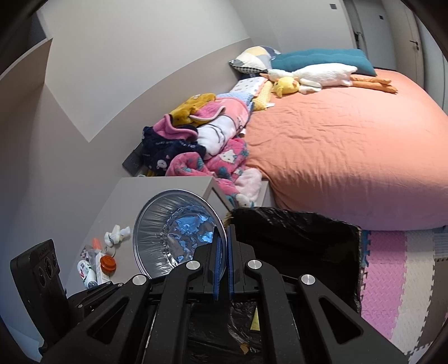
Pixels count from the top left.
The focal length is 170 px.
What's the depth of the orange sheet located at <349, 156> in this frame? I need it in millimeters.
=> Approximately 578 millimeters.
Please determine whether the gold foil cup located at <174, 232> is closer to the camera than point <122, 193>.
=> yes
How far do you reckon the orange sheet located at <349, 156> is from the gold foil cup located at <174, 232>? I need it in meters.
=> About 0.742 meters.
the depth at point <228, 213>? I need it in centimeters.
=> About 42.6 centimeters.
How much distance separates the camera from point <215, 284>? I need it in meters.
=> 0.070 meters from the camera.
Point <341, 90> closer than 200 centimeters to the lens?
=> yes
